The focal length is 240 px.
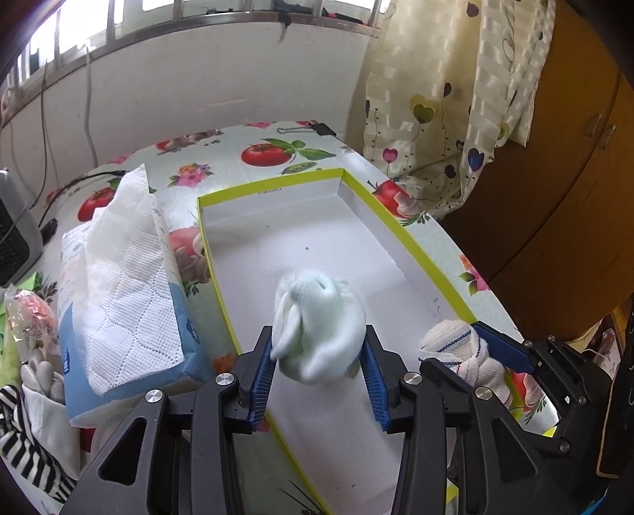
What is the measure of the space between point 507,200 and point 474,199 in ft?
0.460

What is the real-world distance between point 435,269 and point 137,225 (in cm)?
20.6

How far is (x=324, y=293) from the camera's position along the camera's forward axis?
9.7cm

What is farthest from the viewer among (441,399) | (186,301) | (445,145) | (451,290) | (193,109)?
(445,145)

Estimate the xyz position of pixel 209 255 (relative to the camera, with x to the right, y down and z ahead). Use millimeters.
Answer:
(-74, -10, 158)

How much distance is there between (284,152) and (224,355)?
269 mm

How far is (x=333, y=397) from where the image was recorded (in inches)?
5.47

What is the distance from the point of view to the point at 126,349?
7.4 cm

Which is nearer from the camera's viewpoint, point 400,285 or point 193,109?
point 400,285

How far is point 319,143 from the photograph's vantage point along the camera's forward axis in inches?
13.21

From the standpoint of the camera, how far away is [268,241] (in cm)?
20.3

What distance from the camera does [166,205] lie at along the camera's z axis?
0.221m

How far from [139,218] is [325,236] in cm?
15.3

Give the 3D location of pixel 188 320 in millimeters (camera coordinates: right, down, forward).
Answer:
(-61, 25, 104)

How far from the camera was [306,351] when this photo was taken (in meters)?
0.093

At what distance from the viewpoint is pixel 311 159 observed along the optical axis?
30.3 centimetres

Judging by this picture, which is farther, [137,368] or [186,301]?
[186,301]

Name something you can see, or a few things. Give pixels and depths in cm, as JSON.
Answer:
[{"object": "shallow yellow-rimmed box", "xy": [274, 184], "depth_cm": 21.2}, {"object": "binder clip", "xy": [321, 129], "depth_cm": 37.0}, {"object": "tissue pack", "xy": [131, 285], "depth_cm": 9.7}]
